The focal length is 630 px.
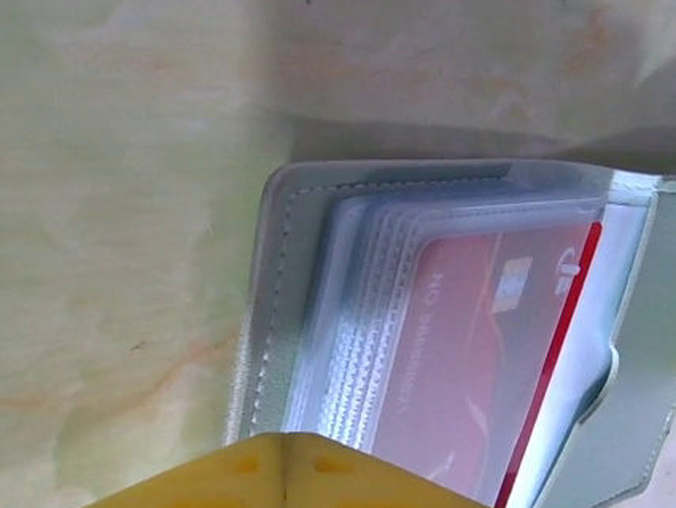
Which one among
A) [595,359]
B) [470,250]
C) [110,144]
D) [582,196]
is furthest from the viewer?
[595,359]

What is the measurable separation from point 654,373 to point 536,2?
10.6cm

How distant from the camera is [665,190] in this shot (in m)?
0.14

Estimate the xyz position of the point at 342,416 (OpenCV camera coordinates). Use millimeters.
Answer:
(1, 28, 110)

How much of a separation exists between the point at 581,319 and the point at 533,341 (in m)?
0.02

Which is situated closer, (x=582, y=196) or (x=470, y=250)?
(x=470, y=250)

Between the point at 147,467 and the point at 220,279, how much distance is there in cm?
3.5

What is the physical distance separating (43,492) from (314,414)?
0.05m

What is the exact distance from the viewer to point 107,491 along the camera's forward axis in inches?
3.96

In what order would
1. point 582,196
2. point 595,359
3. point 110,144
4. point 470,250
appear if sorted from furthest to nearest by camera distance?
point 595,359
point 582,196
point 470,250
point 110,144

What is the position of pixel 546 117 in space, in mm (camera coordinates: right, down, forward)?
(42, -28, 130)

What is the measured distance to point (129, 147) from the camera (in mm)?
80

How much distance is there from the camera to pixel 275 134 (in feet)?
0.30

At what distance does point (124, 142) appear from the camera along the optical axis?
0.08 m

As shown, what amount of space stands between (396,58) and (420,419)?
65 millimetres

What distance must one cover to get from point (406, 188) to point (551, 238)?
0.03 meters

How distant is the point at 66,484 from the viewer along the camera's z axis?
0.10m

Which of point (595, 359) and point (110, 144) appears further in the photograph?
point (595, 359)

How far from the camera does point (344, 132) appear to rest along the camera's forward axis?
0.330 ft

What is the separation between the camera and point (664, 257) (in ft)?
0.49

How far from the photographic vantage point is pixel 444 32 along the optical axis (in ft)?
0.34

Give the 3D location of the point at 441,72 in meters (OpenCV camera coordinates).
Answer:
(0.018, -0.031, 0.108)

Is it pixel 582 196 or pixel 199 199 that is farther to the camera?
pixel 582 196
